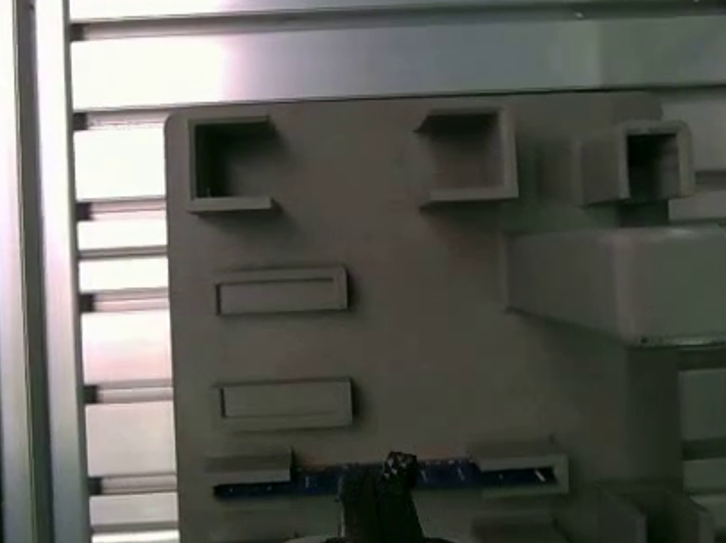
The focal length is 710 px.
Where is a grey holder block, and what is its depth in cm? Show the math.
Location: (641, 286)
Edge pixels: (621, 229), (621, 340)
Apparent size = 340 - 229 = 111 px
Actual size ≈ 2.7 cm
Depth = focal length * actual size / apparent size = 710 * 2.7 / 111 = 17.3 cm
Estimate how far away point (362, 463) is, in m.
0.297
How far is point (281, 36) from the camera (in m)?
0.311
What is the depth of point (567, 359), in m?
0.303
